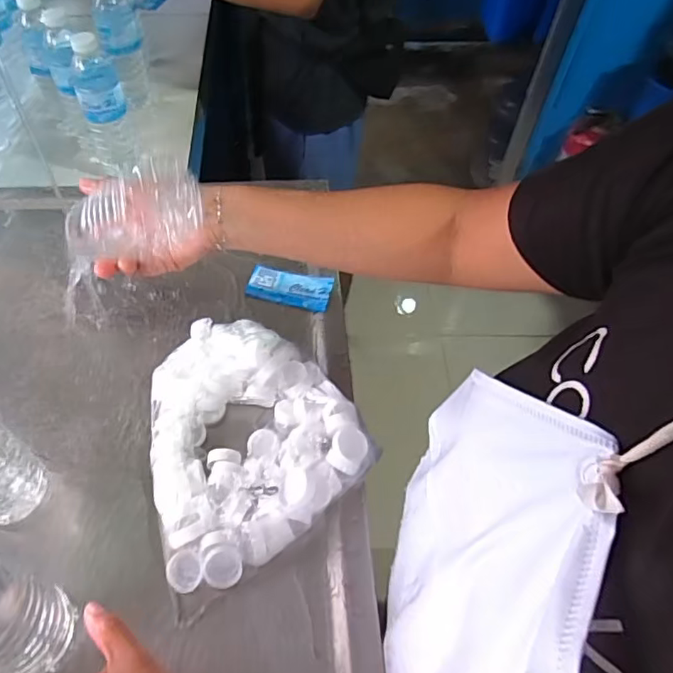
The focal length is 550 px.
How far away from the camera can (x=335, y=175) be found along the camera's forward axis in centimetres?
107.0

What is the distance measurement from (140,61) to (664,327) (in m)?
0.867

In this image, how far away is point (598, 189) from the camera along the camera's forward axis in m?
0.312

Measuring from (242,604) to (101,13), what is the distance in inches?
31.94

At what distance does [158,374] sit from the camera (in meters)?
0.553

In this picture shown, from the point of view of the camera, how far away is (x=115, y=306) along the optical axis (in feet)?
1.990

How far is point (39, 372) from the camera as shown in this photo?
55.9 centimetres

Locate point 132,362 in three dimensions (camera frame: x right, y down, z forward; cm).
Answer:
(-22.2, 2.7, 57.8)

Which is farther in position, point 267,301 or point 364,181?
point 364,181

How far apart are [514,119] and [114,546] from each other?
1806mm

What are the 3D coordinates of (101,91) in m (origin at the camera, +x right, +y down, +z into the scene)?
(-0.321, -0.335, 0.693)

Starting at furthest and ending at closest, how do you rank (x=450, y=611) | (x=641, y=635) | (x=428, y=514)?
(x=428, y=514) > (x=450, y=611) > (x=641, y=635)

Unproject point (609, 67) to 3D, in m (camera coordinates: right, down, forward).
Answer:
(0.786, -0.783, 1.586)

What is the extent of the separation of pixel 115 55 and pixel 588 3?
1262 millimetres

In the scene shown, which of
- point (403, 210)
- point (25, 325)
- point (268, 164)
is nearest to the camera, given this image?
point (403, 210)

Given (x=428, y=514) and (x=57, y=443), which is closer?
(x=428, y=514)

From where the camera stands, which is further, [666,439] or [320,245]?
[320,245]

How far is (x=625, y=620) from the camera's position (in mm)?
218

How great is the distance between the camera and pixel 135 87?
0.834 m

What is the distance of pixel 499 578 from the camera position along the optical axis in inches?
11.03

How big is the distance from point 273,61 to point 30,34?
1.291 ft

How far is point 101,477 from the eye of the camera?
0.512 meters

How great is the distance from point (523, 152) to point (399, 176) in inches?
23.96
